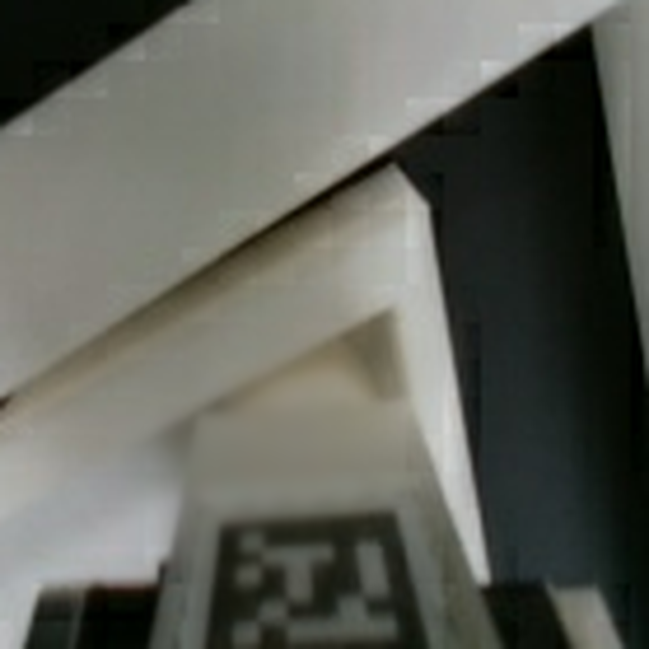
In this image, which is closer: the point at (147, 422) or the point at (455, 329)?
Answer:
point at (147, 422)
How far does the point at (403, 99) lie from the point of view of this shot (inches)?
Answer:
4.0
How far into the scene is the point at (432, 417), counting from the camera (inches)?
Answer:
4.0
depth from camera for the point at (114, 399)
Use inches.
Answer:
4.1
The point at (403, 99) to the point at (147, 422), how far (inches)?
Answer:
1.8
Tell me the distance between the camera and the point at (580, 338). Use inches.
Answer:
5.2
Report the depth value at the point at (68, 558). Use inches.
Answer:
5.1
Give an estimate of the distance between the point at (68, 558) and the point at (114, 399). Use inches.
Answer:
1.4
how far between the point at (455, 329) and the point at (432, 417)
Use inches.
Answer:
1.2
